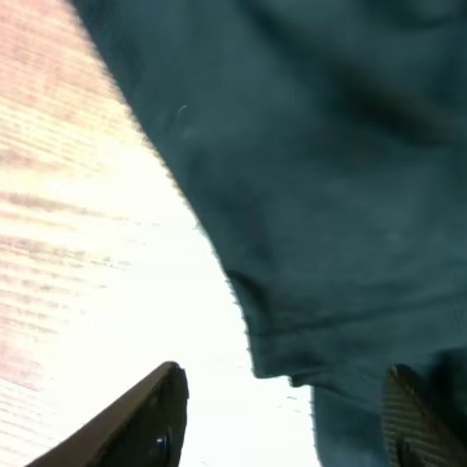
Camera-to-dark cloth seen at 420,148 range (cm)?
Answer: 17.7 centimeters
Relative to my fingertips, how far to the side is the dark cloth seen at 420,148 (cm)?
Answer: Right: 5.8 centimeters
